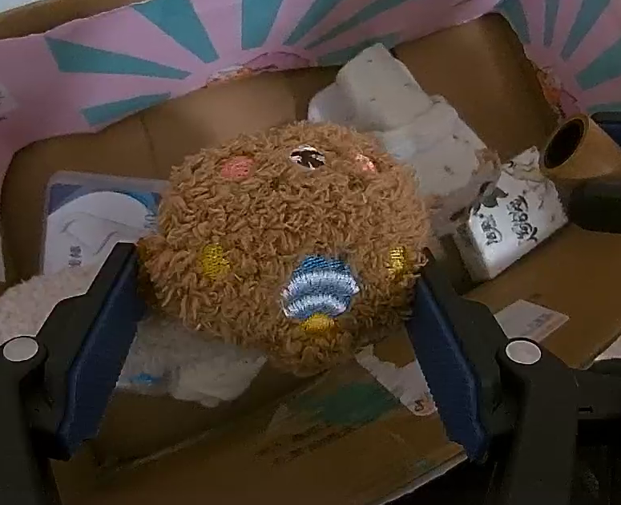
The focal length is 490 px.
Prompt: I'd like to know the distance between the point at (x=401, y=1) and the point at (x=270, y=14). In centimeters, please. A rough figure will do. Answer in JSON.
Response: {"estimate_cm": 7}

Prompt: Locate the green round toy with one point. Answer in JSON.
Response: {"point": null}

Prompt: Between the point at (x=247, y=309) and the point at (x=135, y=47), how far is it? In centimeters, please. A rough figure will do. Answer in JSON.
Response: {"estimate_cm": 12}

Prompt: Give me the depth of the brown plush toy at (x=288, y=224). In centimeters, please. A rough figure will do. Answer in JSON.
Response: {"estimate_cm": 11}

